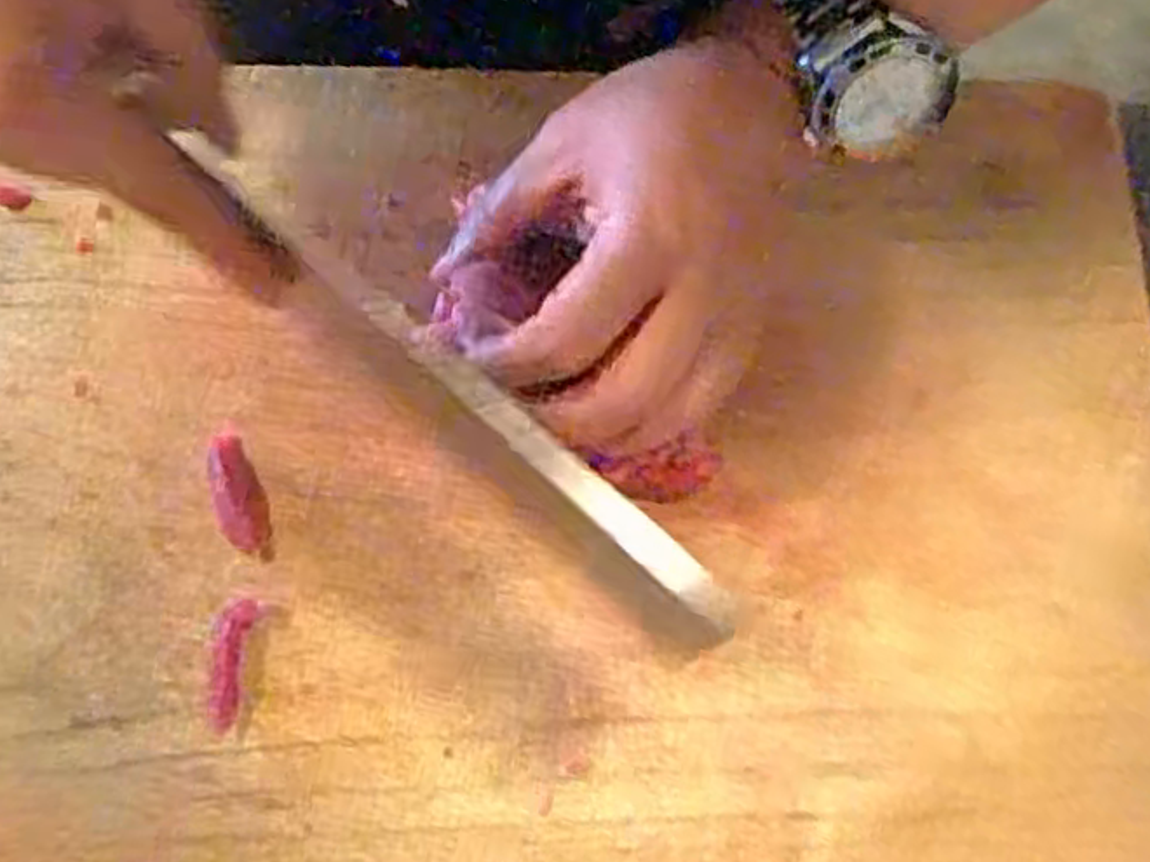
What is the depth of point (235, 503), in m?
0.372
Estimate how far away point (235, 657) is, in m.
0.356
